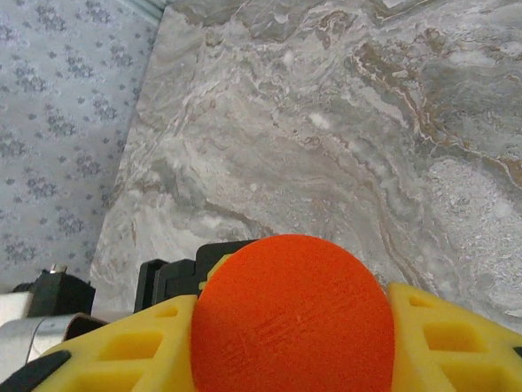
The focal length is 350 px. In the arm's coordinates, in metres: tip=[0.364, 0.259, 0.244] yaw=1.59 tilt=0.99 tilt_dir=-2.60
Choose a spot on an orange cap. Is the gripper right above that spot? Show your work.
Orange cap: at (292, 316)
Where the gripper would land: (288, 310)
Error right in the image ≈ 0.010 m
Error up in the image ≈ -0.001 m
Image right, in the arm's axes = (cos(yaw), sin(yaw)) = (cos(1.59), sin(1.59)) = (-0.019, 1.000)
Image up, in the arm's axes = (-sin(yaw), cos(yaw)) = (-1.000, -0.019)
Move = error right · image right + error up · image up = 0.010 · (-0.019, 1.000) + (-0.001) · (-1.000, -0.019) = (0.001, 0.010) m
Goal = tip + move = (0.364, 0.259) + (0.001, 0.010) = (0.365, 0.269) m
Distance to move = √(0.001² + 0.010²) = 0.010 m
Lined up (within 0.02 m)? 0.010 < 0.02, so yes
